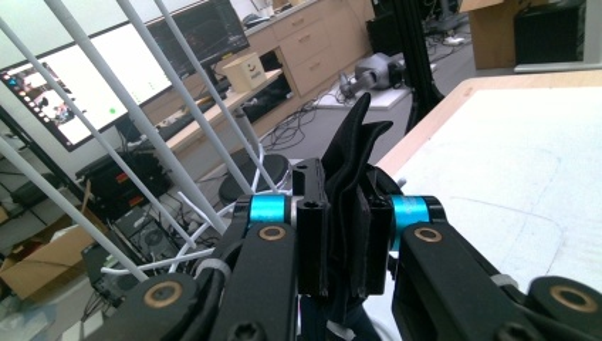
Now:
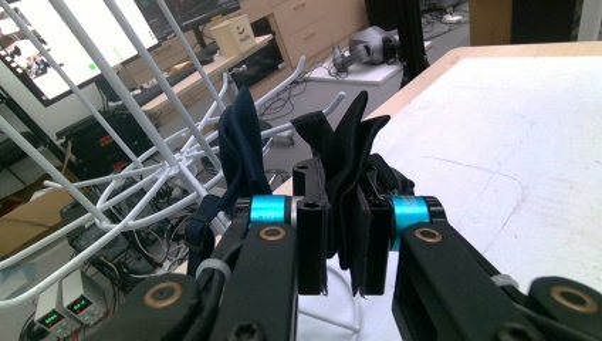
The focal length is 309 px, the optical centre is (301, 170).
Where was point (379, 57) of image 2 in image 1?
[386, 82]
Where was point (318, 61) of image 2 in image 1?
[325, 89]
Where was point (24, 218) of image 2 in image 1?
[46, 259]
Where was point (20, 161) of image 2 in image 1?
[41, 202]
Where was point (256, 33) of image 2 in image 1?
[265, 68]
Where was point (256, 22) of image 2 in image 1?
[263, 55]
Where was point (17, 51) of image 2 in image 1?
[45, 102]
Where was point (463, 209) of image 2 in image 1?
[501, 254]
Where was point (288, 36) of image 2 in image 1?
[295, 67]
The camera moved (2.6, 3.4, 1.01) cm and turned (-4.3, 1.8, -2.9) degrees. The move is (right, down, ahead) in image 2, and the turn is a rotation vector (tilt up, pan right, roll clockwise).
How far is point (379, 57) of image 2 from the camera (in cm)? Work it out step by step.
Same point in image 1: (386, 82)
Lens distortion: small
With the camera's turn undone = (386, 82) rotated by (4.3, -1.8, 2.9) degrees = (383, 61)
Shift in x = 383 - 379 = 4 px, too small to triangulate
Depth by eye ≈ 239.8 cm
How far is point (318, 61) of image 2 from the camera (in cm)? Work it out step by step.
Same point in image 1: (325, 89)
Lens distortion: small
With the camera's turn undone = (325, 89) rotated by (4.3, -1.8, 2.9) degrees = (320, 65)
Shift in y = 65 - 61 = 4 px, too small to triangulate
Depth by eye ≈ 311.9 cm
